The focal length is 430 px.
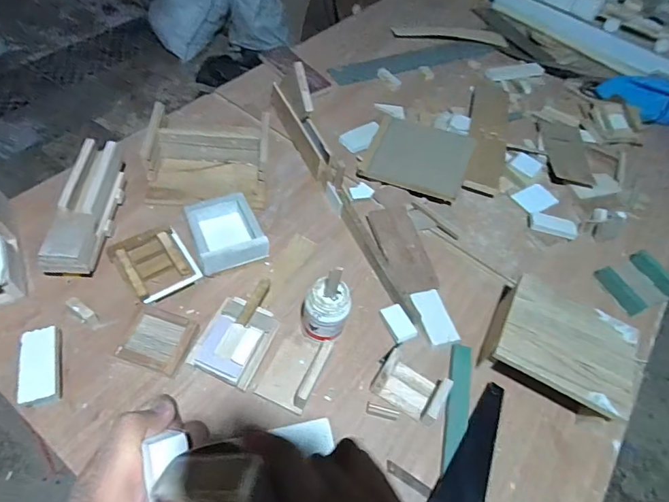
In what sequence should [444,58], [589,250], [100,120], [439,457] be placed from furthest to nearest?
[100,120] > [444,58] > [589,250] > [439,457]

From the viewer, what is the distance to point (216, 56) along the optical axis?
2.393 metres

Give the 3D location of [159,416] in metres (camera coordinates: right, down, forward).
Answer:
(-0.100, 0.095, 0.240)

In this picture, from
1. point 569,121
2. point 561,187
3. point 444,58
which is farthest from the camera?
point 444,58

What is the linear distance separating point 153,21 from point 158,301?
2189mm

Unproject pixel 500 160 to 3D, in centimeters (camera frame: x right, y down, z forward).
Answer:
(43.0, -23.5, 112.9)

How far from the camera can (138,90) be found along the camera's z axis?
7.606 ft

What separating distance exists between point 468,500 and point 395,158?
2.421 feet

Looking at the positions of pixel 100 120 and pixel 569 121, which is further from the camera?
pixel 100 120

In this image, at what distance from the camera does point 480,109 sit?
4.103 feet

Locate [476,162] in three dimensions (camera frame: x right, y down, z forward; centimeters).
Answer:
(36.2, -22.6, 110.8)

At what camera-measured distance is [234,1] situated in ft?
7.629

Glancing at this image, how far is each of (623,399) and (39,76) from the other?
2747mm

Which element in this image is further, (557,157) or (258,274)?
(557,157)

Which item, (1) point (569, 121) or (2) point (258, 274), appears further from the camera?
(1) point (569, 121)

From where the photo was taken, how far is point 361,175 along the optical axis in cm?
103.6

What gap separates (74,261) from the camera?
0.752 metres

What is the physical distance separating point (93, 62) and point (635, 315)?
2674 millimetres

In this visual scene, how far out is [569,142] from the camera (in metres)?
1.203

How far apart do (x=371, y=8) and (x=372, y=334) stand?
130.4cm

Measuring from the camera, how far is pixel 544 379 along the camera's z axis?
705 mm

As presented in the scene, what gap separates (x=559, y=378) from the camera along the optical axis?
70.5 cm

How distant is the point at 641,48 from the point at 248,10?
5.930ft
